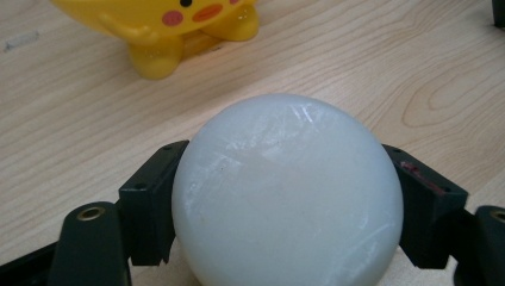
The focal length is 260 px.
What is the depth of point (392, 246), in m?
0.07
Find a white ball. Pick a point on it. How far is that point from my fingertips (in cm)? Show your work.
Where the fingertips would meet: at (274, 160), depth ≈ 11.4 cm
White ball: at (288, 205), depth ≈ 6.5 cm
Ahead = object depth − fingertip depth = 6.5 − 11.4 = -4.9 cm
Right of the fingertips ≈ -0.1 cm
Down from the fingertips ≈ 0.8 cm
Straight-line distance = √(ahead² + right² + down²) = √((-4.9)² + (-0.1)² + 0.8²) = 5.0 cm
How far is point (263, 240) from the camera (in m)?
0.06
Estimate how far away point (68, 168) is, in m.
0.13
